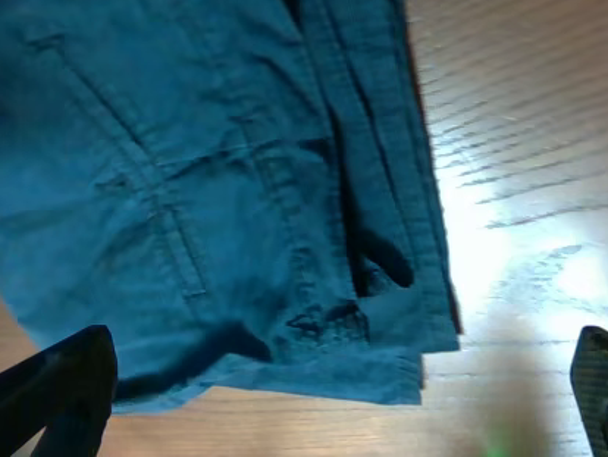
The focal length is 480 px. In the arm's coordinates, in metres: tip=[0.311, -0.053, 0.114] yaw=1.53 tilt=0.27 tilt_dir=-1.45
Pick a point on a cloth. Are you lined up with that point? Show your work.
Cloth: pixel (146, 88)
Spot straight below the gripper: (421, 144)
Offset right in the picture ≈ -0.114 m
Offset up in the picture ≈ 0.022 m
Picture right, in the arm's axes = (cos(yaw), sin(yaw)) = (cos(1.53), sin(1.53)) = (0.041, 0.999)
Picture up, in the arm's axes = (-sin(yaw), cos(yaw)) = (-0.999, 0.041)
Move = offset right * picture right + offset up * picture up = -0.114 * (0.041, 0.999) + 0.022 * (-0.999, 0.041) = (-0.027, -0.113) m
Target = tip + move = (0.311, -0.053) + (-0.027, -0.113) = (0.284, -0.166) m
Length of the move = sqrt((-0.027)^2 + (-0.113)^2) = 0.116 m
Lined up (within 0.02 m)? 0.116 >= 0.02, so no
